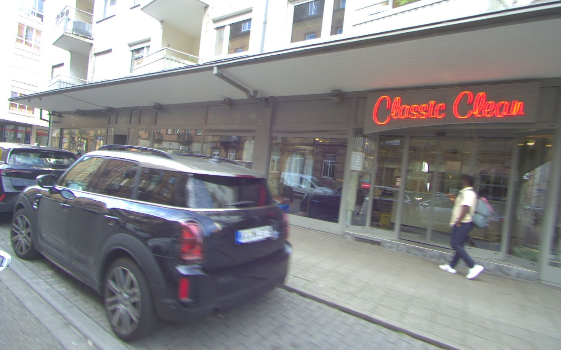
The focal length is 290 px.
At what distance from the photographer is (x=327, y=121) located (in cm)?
719

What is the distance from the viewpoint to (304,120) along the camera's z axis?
755cm

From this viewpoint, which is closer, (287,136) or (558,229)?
(558,229)

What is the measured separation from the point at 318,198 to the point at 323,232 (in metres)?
0.88

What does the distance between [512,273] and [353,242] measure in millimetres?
2865

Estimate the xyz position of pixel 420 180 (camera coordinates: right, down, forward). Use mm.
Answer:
(5056, -101, 10491)

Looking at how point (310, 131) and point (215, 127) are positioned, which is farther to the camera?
point (215, 127)

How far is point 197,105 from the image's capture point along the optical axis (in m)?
9.93

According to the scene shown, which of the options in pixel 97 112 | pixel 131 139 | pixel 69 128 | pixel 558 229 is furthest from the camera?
pixel 69 128

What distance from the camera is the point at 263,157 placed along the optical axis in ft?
26.7

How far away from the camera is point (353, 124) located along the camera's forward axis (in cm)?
680

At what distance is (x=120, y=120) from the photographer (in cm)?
1278

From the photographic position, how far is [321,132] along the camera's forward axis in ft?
23.8

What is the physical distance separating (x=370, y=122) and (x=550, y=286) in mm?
4220

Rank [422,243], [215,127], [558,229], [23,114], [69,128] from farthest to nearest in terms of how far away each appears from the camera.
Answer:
[23,114]
[69,128]
[215,127]
[422,243]
[558,229]

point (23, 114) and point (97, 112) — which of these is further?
point (23, 114)

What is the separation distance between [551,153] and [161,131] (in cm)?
1327

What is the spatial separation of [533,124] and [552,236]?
73.8 inches

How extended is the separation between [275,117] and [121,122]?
8.29 metres

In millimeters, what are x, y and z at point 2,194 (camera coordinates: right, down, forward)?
(-4925, 201, 5091)

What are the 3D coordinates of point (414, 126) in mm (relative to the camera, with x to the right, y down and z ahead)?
(2752, -1124, 5996)

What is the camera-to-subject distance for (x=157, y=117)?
11213 millimetres

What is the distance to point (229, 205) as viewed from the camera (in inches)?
106
